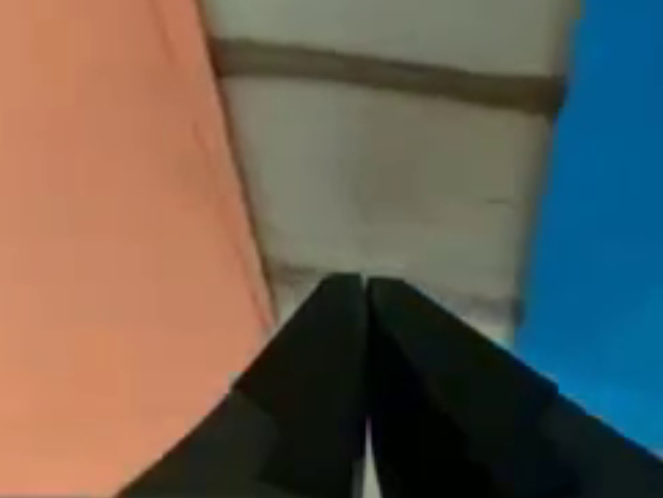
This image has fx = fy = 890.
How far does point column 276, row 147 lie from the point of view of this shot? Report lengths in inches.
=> 4.5
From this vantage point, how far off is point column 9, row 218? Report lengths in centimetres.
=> 12.8
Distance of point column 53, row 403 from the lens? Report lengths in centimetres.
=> 14.7
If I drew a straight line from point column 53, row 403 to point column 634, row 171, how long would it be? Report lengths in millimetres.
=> 97
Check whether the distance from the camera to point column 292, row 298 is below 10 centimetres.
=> no
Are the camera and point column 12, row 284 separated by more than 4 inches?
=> yes
